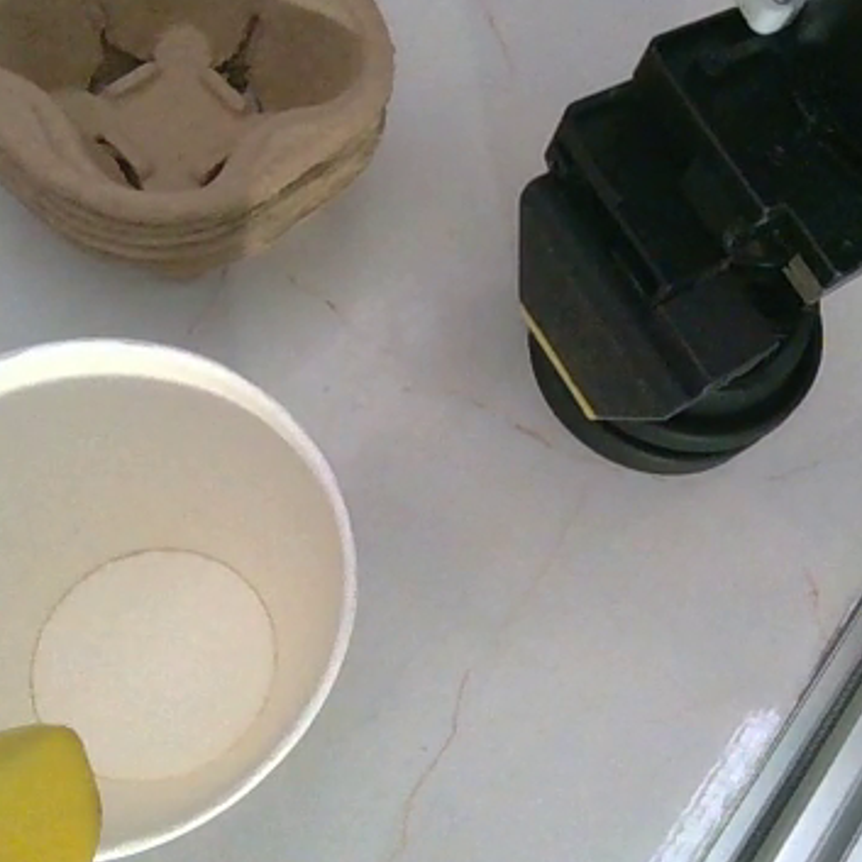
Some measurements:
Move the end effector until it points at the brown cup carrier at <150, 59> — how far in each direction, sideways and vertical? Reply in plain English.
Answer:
Aiming the tool tip at the brown cup carrier at <150, 59> without moving forward requires 127 millimetres left and 43 millimetres up.
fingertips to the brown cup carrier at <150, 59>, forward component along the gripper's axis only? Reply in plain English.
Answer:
Depth-wise, along the approach, the brown cup carrier at <150, 59> lies in front of the fingers by 239 millimetres.
